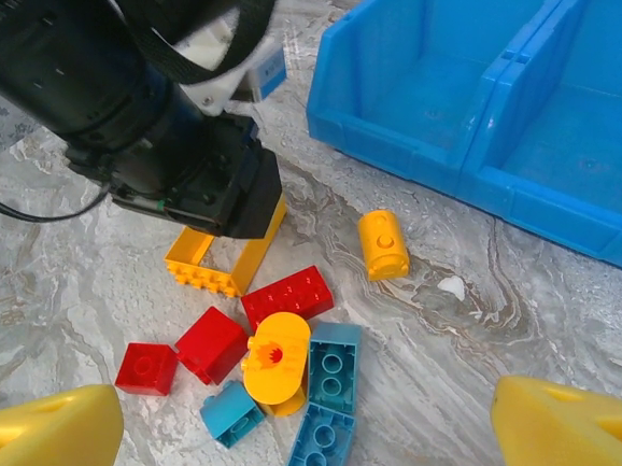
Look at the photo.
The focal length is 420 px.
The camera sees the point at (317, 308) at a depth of 32 cm.
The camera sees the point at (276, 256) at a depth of 36 cm.
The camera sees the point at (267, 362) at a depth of 27 cm.
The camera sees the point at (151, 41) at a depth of 16 cm.
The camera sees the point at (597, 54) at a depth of 41 cm.
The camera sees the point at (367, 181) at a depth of 40 cm.
